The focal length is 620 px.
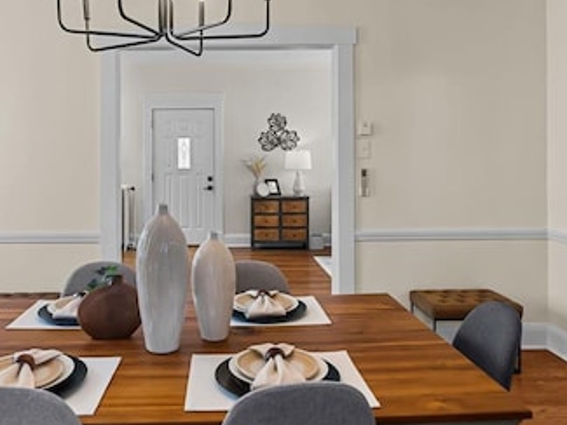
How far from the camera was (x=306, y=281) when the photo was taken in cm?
627

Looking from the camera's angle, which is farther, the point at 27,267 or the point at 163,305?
the point at 27,267

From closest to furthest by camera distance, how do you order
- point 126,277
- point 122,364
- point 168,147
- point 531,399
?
1. point 122,364
2. point 126,277
3. point 531,399
4. point 168,147

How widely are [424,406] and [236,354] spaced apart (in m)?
0.52

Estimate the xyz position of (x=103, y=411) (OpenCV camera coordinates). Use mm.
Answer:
(-394, 433, 1359)

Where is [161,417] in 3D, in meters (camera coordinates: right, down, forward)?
(-0.26, 0.44, 1.35)

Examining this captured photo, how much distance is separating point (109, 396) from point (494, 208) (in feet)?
10.6

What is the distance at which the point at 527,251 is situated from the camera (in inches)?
164

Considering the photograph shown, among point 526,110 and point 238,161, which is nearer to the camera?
point 526,110

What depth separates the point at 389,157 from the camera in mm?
4035

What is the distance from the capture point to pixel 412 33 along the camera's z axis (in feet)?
13.0

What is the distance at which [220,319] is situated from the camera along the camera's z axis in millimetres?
1855

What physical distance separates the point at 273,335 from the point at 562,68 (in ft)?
9.50

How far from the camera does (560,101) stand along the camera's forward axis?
13.0 feet

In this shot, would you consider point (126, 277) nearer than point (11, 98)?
Yes

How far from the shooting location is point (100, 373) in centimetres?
159

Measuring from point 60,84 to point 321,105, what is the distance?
16.9 feet

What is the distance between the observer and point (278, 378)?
1457 millimetres

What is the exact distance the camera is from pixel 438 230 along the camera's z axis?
4107 millimetres

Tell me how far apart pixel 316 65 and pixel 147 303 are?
6.99 m

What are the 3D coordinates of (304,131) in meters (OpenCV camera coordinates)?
(0.27, -1.12, 8.51)

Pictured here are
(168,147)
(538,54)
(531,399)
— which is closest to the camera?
(531,399)

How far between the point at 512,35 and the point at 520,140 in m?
0.67
